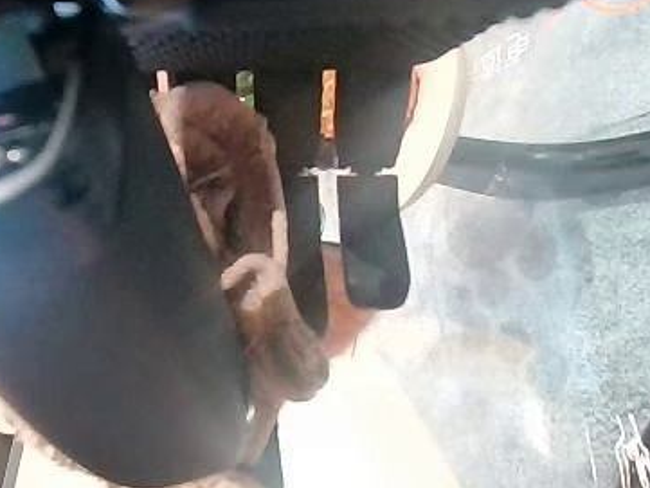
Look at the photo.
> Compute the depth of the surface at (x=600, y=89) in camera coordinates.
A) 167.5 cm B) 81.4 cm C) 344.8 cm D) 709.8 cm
B
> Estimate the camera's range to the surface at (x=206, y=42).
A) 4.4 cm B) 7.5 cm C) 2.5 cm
B
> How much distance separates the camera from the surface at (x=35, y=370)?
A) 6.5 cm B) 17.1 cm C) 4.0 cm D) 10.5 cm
A
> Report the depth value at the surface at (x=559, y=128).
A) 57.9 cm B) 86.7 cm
B
